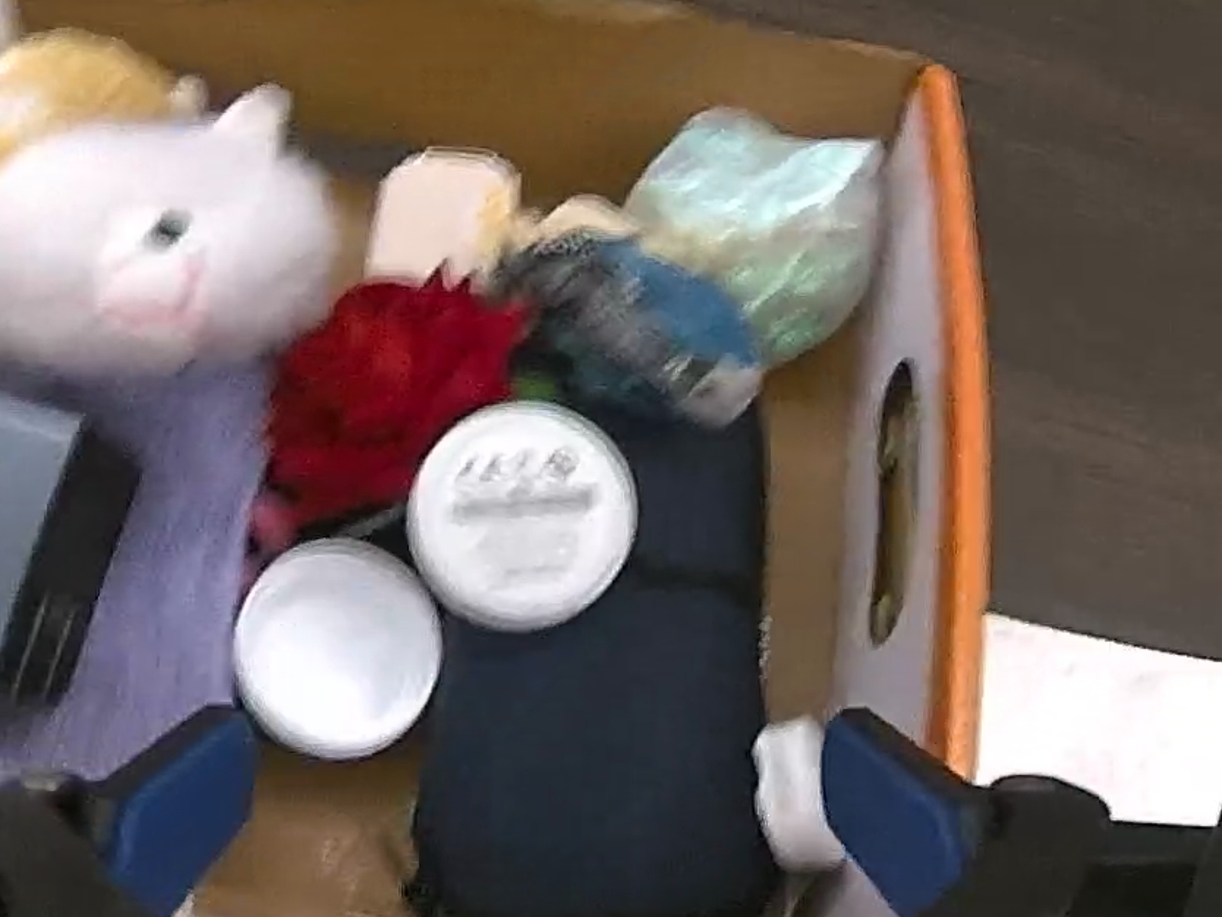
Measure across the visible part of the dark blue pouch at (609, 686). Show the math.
Real size ~ 6.3 cm
Edge pixels: (437, 686), (764, 686)
Apparent size = 764 - 437 = 327 px
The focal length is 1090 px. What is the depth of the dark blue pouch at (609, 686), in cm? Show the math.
Distance = focal length * real size / apparent size = 1090 * 6.3 / 327 = 21.0 cm
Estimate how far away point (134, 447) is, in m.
0.22
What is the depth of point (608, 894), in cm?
17.9
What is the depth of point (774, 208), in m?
0.24
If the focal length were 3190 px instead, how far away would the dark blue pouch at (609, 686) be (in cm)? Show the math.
Distance = focal length * real size / apparent size = 3190 * 6.3 / 327 = 61.5 cm
